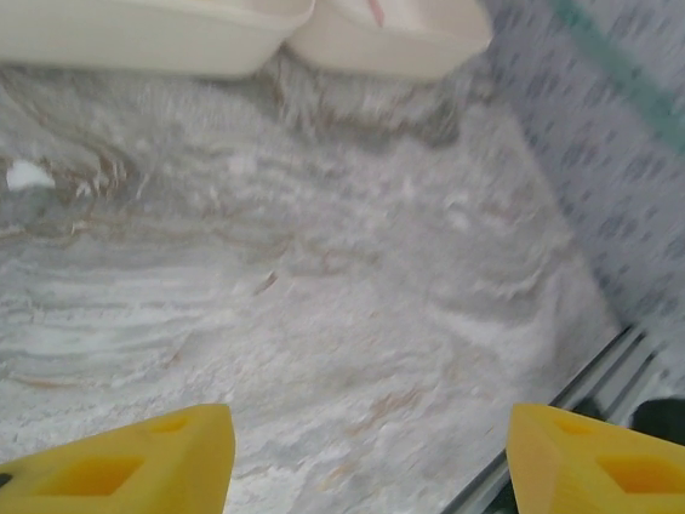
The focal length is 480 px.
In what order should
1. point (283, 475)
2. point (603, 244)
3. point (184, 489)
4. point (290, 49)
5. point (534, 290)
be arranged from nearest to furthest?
point (184, 489)
point (283, 475)
point (290, 49)
point (534, 290)
point (603, 244)

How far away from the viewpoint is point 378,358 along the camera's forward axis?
0.357m

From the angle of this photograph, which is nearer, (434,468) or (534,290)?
(434,468)

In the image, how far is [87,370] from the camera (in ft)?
0.807

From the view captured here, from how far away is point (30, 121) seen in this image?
0.274 m

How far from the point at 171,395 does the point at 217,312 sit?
5.6 cm

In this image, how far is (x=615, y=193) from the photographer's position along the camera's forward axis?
2.086ft

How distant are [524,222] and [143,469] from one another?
0.554m

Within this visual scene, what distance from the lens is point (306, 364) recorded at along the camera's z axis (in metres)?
0.319

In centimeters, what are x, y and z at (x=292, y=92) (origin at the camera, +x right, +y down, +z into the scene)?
(-4.2, -14.1, 40.8)

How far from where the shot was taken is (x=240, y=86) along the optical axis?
1.233 feet

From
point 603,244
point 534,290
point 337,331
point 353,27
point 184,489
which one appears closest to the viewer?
point 184,489

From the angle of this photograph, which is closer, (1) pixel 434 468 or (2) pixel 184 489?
(2) pixel 184 489

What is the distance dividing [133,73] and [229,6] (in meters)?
0.117

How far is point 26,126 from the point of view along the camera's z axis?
10.68 inches

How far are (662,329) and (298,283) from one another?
1.824 ft

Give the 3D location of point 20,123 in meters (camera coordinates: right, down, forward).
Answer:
(-0.180, -0.075, 0.270)

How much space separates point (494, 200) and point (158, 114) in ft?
1.201

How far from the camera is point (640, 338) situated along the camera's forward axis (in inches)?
24.84

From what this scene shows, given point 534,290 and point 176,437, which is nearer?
point 176,437

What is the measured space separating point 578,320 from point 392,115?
326 mm

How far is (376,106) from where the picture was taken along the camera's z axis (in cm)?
47.1

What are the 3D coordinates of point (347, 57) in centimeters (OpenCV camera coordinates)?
(0.5, -17.9, 42.4)
